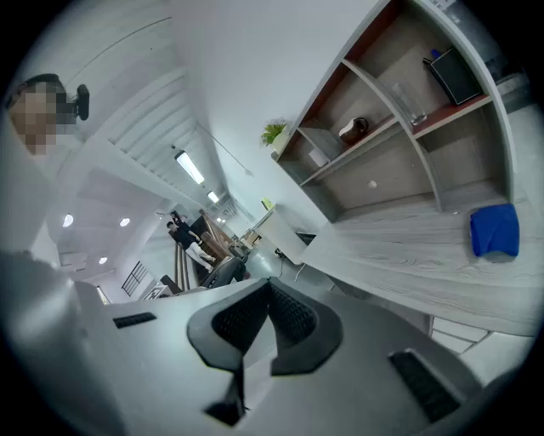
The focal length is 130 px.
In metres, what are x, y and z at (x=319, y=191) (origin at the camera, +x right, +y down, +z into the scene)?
(0.301, -0.171, 0.801)

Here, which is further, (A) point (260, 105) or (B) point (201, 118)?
(B) point (201, 118)

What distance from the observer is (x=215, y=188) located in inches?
160.08

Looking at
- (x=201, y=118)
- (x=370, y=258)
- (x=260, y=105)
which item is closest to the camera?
(x=370, y=258)

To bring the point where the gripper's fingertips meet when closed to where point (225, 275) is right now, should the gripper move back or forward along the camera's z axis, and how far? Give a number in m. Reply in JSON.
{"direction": "forward", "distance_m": 0.143}

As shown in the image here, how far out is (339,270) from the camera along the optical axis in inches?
18.21

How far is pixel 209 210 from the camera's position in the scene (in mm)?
4326

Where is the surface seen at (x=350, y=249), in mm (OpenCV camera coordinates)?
(340, 138, 505)

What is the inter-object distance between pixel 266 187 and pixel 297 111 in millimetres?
1171

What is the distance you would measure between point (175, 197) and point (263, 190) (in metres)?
2.145

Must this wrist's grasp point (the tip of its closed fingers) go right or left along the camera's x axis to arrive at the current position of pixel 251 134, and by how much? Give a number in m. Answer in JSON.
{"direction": "left", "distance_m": 0.179}

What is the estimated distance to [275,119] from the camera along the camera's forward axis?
1.957 ft

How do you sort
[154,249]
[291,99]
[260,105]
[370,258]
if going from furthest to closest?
1. [154,249]
2. [260,105]
3. [291,99]
4. [370,258]

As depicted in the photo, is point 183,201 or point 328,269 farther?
point 183,201

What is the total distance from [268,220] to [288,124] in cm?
102.3

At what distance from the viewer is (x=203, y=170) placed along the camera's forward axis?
2.873 m

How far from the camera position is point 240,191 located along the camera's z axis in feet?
9.532

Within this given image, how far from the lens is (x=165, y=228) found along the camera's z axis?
3546mm

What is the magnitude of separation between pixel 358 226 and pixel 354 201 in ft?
0.657

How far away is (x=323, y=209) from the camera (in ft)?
2.615

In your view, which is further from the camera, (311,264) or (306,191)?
(306,191)

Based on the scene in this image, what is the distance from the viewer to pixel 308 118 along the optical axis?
1.478 ft

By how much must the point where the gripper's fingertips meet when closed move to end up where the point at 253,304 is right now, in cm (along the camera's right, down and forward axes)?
(-0.7, 1.2, -2.2)

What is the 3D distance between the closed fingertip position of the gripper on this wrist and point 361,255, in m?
0.485

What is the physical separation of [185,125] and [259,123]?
151.7 centimetres

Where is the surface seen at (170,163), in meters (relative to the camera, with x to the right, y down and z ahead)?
(-1.793, -0.938, 1.811)

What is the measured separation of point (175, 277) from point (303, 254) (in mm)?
3320
